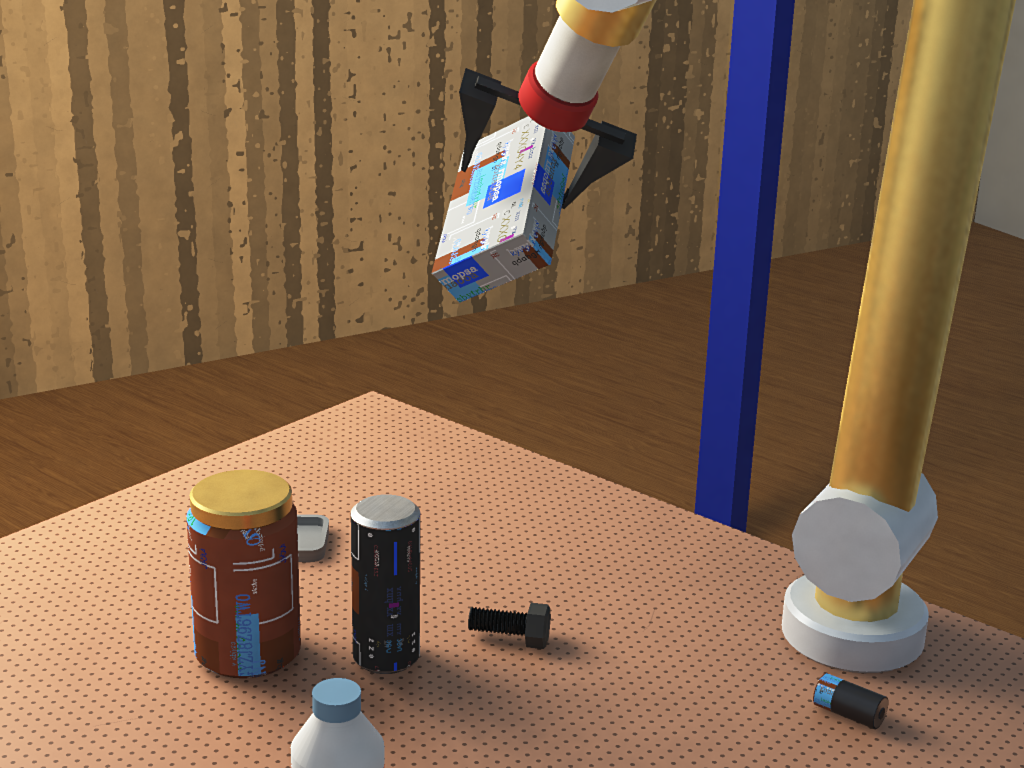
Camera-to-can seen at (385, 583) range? 1.21m
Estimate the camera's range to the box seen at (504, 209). 1.31m
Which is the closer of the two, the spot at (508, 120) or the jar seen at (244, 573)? the jar seen at (244, 573)
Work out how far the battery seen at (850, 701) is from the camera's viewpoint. 1.20m
